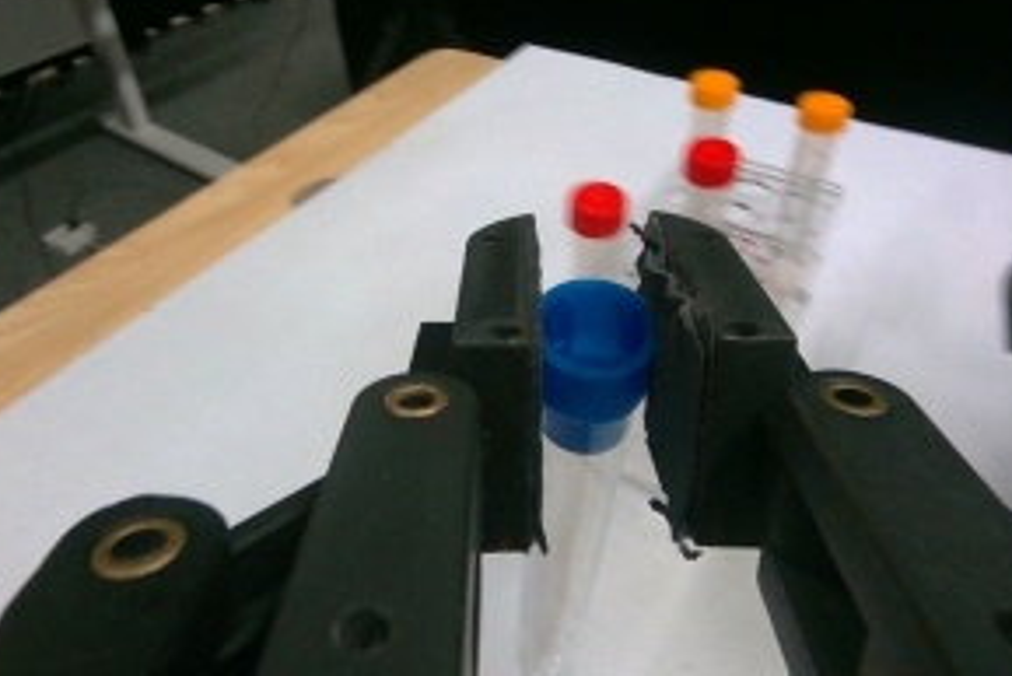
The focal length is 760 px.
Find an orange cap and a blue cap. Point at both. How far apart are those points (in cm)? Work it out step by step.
Orange cap: at (824, 110), depth ~ 32.9 cm
Blue cap: at (597, 316), depth ~ 9.5 cm
Offset across the image ~ 14.2 cm
Depth offset = 32.9 - 9.5 = 23.4 cm
Straight-line distance = sqrt(offset across the image**2 + depth offset**2) = sqrt(14.2**2 + 23.4**2) = 27.4 cm
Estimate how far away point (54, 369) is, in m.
0.405
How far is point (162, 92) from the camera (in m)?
2.009
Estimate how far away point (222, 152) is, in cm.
175.5
